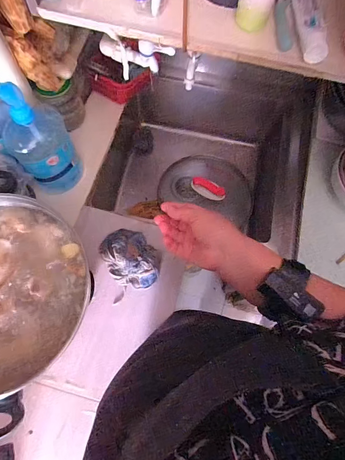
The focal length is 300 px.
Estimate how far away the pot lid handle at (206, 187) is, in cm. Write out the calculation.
Edge pixels: (191, 181), (225, 197)
Physical size: about 11.7 cm
Size in pixels = sqrt((225 - 191)^2 + (197 - 181)^2) = 38 px
Distance = focal length * physical size / size in pixels = 300 * 11.7 / 38 = 92.4 cm
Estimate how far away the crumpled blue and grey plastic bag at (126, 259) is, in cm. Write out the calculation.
Edge pixels: (102, 259), (161, 259)
Physical size: about 12.6 cm
Size in pixels = 161 - 102 = 59 px
Distance = focal length * physical size / size in pixels = 300 * 12.6 / 59 = 64.1 cm
